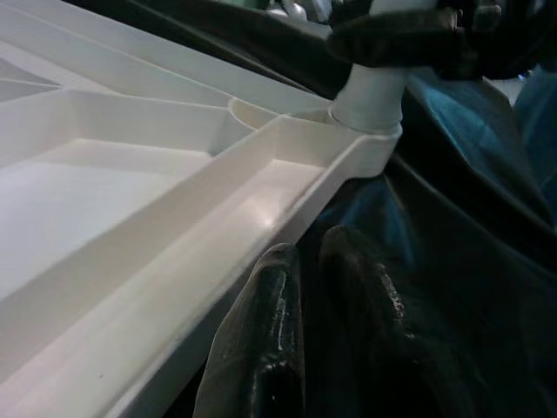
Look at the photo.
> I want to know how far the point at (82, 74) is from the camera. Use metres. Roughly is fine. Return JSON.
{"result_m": 0.28}
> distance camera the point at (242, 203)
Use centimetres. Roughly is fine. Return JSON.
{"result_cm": 18}
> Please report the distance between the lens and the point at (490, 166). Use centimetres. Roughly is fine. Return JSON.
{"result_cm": 31}
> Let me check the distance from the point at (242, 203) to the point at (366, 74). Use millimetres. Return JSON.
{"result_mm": 130}
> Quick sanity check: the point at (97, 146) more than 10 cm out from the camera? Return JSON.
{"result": true}
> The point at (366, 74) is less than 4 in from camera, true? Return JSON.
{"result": false}
